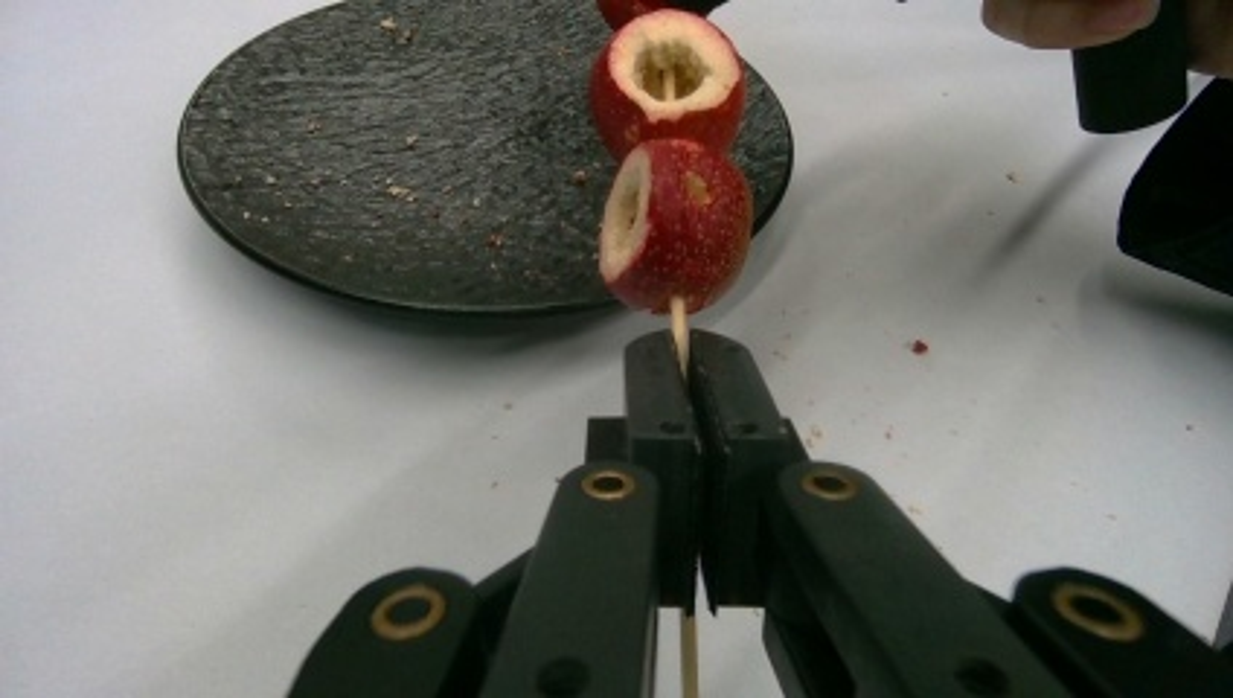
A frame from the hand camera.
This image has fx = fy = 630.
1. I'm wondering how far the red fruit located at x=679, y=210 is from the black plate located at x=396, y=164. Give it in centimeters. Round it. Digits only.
16
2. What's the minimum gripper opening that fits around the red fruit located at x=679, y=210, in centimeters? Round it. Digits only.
2
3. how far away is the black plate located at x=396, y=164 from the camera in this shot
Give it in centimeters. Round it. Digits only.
22
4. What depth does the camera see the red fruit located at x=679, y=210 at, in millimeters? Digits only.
85
